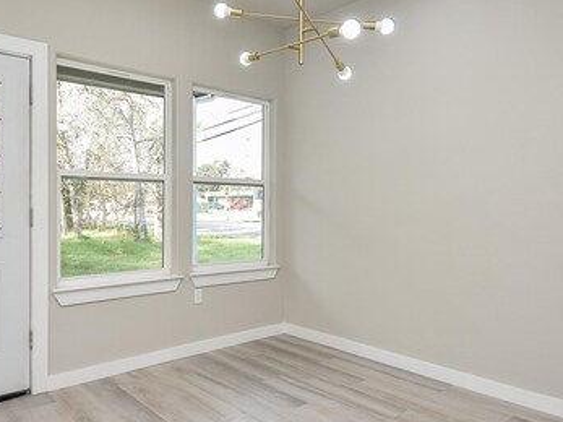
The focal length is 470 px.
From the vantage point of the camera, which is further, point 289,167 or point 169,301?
point 289,167

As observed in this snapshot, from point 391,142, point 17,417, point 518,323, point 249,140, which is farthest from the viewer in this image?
point 249,140

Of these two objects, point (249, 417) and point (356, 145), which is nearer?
point (249, 417)

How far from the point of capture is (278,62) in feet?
14.3

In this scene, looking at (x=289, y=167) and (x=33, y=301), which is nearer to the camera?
(x=33, y=301)

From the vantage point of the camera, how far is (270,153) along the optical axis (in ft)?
14.3

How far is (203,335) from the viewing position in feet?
12.4

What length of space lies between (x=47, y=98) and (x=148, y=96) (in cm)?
81

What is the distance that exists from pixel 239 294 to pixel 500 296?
6.52ft

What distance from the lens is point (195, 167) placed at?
383cm

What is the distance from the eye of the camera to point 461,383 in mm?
3278

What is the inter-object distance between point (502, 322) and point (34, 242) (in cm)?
299

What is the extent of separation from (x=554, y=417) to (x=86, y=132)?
134 inches

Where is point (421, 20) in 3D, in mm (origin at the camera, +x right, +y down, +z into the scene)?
(981, -1367, 3440)

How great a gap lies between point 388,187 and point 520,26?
1319 mm

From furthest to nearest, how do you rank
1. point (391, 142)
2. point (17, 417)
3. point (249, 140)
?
point (249, 140) → point (391, 142) → point (17, 417)

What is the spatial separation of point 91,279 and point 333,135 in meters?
2.24

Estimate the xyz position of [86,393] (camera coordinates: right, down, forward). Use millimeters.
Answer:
(-1239, 1153, 2889)

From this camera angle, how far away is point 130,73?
132 inches

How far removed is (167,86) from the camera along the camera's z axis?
3581mm

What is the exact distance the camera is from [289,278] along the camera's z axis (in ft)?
14.4

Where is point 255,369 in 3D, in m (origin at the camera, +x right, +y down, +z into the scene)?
(-0.20, 1.15, 3.44)

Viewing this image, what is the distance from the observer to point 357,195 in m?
3.85
